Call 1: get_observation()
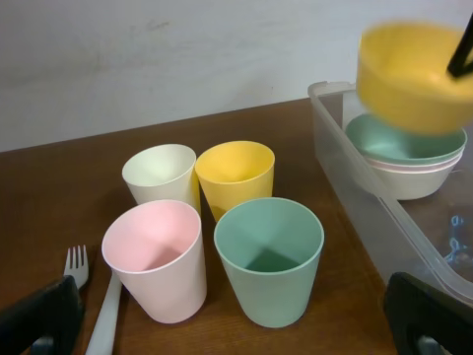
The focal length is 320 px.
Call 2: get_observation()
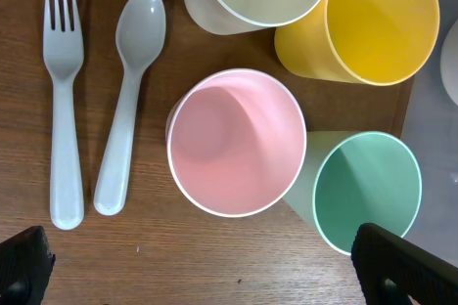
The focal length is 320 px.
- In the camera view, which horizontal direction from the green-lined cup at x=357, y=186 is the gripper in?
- left
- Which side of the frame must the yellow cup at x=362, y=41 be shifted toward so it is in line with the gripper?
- left
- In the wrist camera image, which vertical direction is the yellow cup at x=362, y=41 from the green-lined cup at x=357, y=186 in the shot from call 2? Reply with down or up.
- up
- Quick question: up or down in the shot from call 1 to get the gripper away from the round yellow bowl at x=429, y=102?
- down
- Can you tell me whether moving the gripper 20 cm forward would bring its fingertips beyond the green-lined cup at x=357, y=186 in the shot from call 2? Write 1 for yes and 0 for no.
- 1
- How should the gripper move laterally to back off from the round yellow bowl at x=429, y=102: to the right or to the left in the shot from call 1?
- left
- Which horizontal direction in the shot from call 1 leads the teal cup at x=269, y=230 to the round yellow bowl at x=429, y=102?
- right
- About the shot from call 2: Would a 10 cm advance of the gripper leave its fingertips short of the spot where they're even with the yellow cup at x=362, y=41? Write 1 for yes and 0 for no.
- 1
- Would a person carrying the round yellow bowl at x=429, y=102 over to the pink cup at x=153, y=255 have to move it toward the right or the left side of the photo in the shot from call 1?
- left
